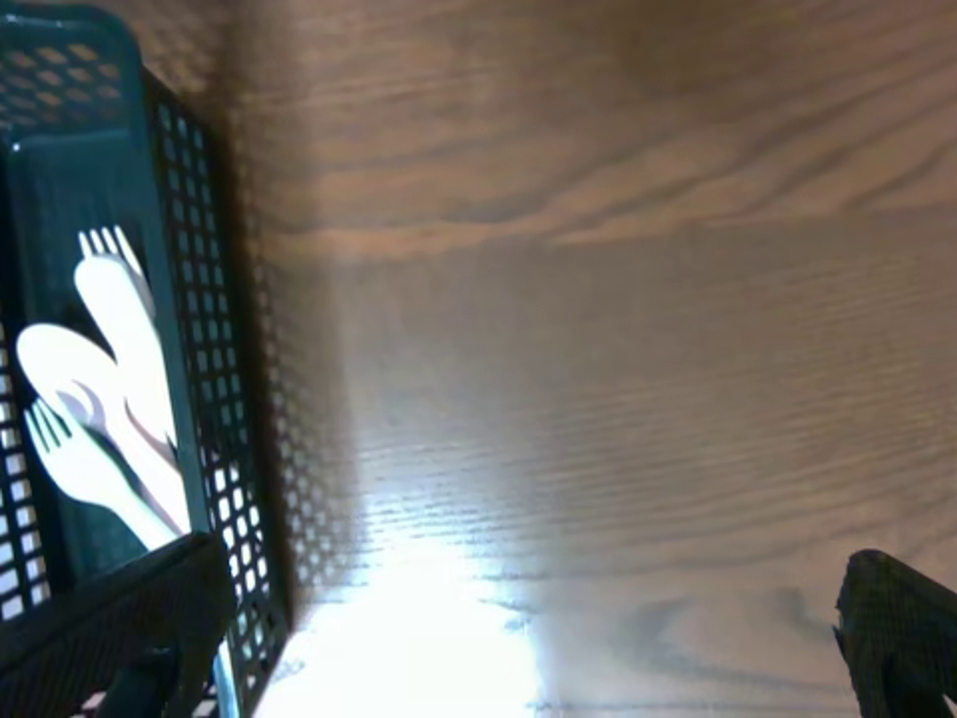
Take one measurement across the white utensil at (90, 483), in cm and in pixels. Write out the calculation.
Real size ≈ 2.4 cm
Edges: (74, 498), (113, 463)
Size in the image = √((113 - 74)² + (498 - 463)²) = 52 px
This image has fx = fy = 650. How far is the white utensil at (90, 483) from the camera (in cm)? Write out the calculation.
Distance from the camera = focal length · real size / size in the image = 650 · 2.4 / 52 = 30.0 cm
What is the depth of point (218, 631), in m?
0.096
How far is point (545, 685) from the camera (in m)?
0.323
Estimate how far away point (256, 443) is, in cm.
30.9
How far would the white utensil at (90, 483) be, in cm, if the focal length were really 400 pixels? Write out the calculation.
Distance from the camera = focal length · real size / size in the image = 400 · 2.4 / 52 = 18.5 cm
